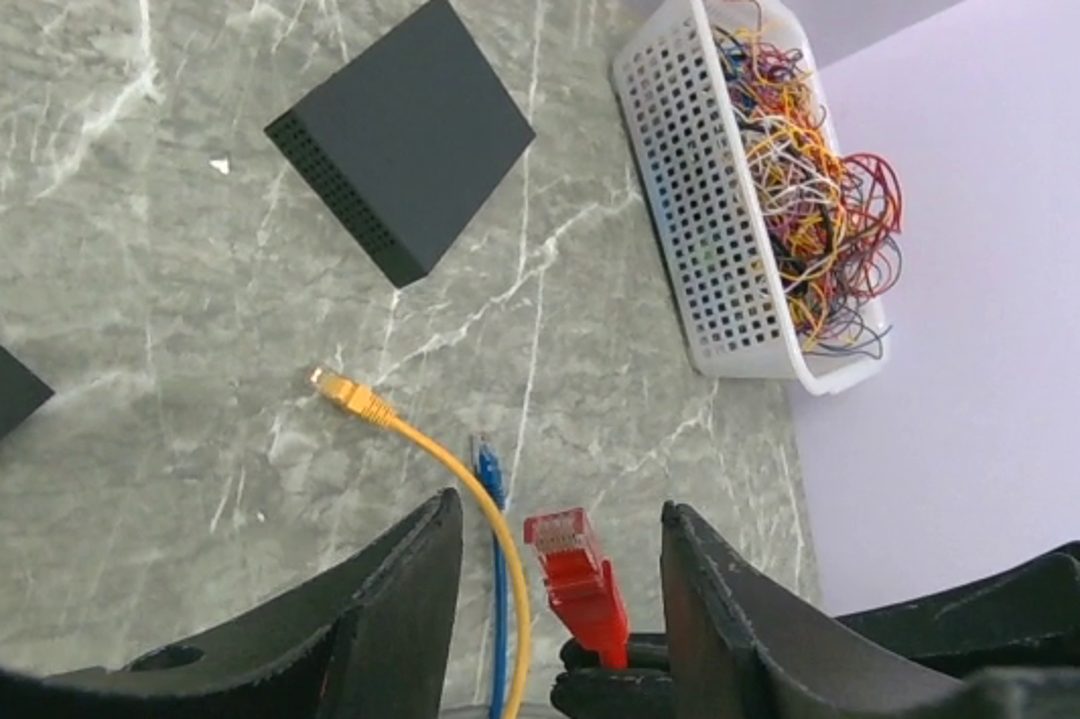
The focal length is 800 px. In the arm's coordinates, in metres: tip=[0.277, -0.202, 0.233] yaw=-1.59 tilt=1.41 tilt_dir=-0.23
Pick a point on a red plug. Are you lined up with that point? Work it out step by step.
Red plug: at (583, 594)
Where the gripper would land if lowered vertically: (545, 519)
Offset right in the picture ≈ 0.016 m
Offset up in the picture ≈ -0.011 m
Picture right, in the arm's axes = (cos(yaw), sin(yaw)) = (cos(-1.59), sin(-1.59)) = (-0.019, -1.000)
Picture up, in the arm's axes = (-sin(yaw), cos(yaw)) = (1.000, -0.019)
Move = offset right × picture right + offset up × picture up = 0.016 × (-0.019, -1.000) + (-0.011) × (1.000, -0.019) = (-0.011, -0.016) m
New position = tip + move = (0.277, -0.202) + (-0.011, -0.016) = (0.266, -0.218) m
Distance to move = √((-0.011)² + (-0.016)²) = 0.019 m
Lined up (within 0.02 m)? 0.019 < 0.02, so yes
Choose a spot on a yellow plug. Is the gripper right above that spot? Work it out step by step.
Yellow plug: at (348, 395)
Where the gripper would land if lowered vertically: (545, 519)
Offset right in the picture ≈ 0.088 m (as if seen from straight overhead; perspective puts the point's pixel left of the landing spot)
Offset up in the picture ≈ 0.119 m
Picture right, in the arm's axes = (cos(yaw), sin(yaw)) = (cos(-1.59), sin(-1.59)) = (-0.019, -1.000)
Picture up, in the arm's axes = (-sin(yaw), cos(yaw)) = (1.000, -0.019)
Move = offset right × picture right + offset up × picture up = 0.088 × (-0.019, -1.000) + 0.119 × (1.000, -0.019) = (0.117, -0.090) m
New position = tip + move = (0.277, -0.202) + (0.117, -0.090) = (0.394, -0.292) m
Distance to move = √(0.117² + (-0.090)²) = 0.148 m
Lined up (within 0.02 m)? 0.148 ≥ 0.02, so no
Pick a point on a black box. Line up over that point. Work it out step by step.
Black box: at (413, 133)
Where the gripper would land if lowered vertically: (545, 519)
Offset right in the picture ≈ 0.085 m (as if seen from straight overhead; perspective puts the point's pixel left of the landing spot)
Offset up in the picture ≈ 0.266 m
Picture right, in the arm's axes = (cos(yaw), sin(yaw)) = (cos(-1.59), sin(-1.59)) = (-0.019, -1.000)
Picture up, in the arm's axes = (-sin(yaw), cos(yaw)) = (1.000, -0.019)
Move = offset right × picture right + offset up × picture up = 0.085 × (-0.019, -1.000) + 0.266 × (1.000, -0.019) = (0.264, -0.090) m
New position = tip + move = (0.277, -0.202) + (0.264, -0.090) = (0.541, -0.292) m
Distance to move = √(0.264² + (-0.090)²) = 0.279 m
Already lined up (within 0.02 m)? 0.279 ≥ 0.02, so no
